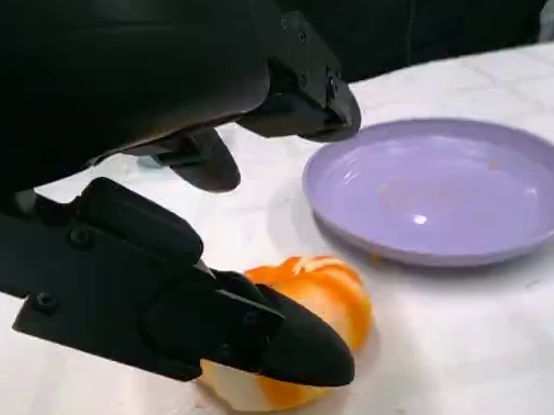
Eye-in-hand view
additional distance the purple plate seen at (444, 189) beyond the surface at (369, 336) (centimeters) = 10.9
camera depth of the surface at (472, 183) (centimeters) = 34.8
the surface at (417, 43) z distance from camera (centimeters) = 94.0
